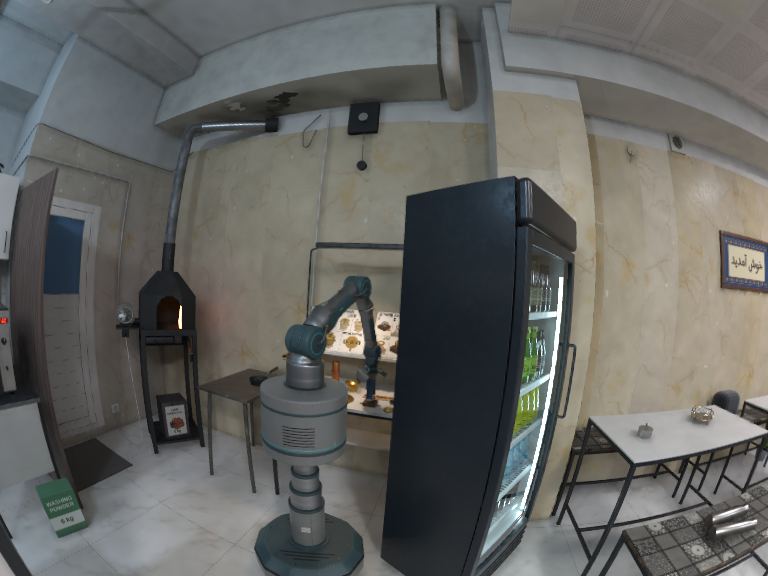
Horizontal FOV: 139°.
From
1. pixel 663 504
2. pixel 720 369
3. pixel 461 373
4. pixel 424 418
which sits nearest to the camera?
pixel 461 373

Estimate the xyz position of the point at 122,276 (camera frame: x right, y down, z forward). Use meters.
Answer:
(-2.265, -0.100, 2.094)

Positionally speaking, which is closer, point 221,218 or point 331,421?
point 331,421

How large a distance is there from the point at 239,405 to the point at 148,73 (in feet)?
10.304

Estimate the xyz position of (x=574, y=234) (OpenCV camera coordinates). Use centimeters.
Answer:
(83.0, -23.3, 119.9)

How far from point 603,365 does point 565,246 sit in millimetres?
1212

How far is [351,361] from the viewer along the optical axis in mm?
2150

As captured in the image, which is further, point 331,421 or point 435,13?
point 435,13

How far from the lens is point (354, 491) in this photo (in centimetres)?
185.9

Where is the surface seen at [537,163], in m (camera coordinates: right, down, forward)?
(0.845, -0.685, 1.514)

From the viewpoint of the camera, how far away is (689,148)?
61.32 inches

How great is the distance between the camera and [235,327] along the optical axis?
2371 millimetres

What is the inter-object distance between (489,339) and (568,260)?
57.9 cm

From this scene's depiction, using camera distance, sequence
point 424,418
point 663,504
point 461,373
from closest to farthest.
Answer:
point 461,373, point 424,418, point 663,504

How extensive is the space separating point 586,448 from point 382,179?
220.3 cm

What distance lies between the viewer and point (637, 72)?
1275 mm

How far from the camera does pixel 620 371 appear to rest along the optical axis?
5.678 feet

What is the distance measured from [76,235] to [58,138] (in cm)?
78.0

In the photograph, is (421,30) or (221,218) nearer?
(421,30)

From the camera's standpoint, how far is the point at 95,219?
175.0 cm

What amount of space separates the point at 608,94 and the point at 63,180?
3912 millimetres

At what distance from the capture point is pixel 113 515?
1002 millimetres

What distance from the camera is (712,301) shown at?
5.013ft
